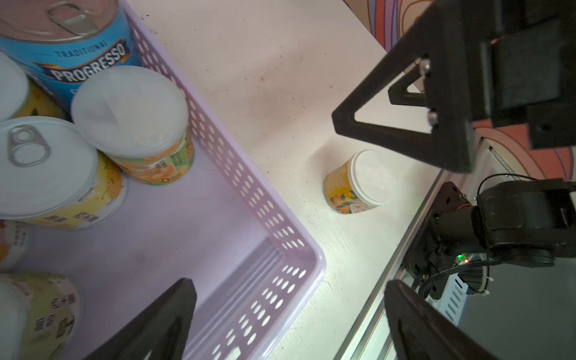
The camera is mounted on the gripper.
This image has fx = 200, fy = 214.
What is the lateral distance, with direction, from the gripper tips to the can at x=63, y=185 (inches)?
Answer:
left by 6.5 inches
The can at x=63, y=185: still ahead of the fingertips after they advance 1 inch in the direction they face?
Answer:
yes
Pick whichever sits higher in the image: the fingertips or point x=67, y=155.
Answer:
point x=67, y=155
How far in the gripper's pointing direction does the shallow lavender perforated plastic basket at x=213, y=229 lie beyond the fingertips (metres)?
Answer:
0.116 metres
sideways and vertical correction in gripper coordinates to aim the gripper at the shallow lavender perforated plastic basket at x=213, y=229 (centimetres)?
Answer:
left by 8.5 centimetres; down by 6.4 centimetres
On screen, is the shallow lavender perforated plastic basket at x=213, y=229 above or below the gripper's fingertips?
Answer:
above
